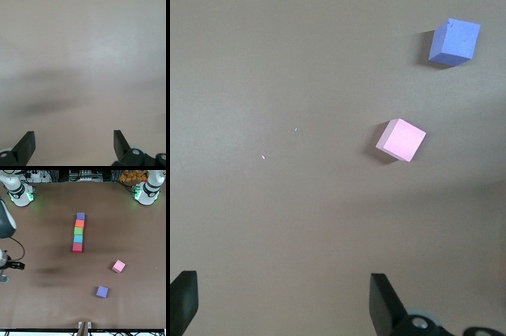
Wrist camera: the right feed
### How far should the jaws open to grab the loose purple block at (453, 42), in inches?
Approx. 3.2 inches

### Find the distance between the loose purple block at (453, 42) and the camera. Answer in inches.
Approx. 21.0 inches

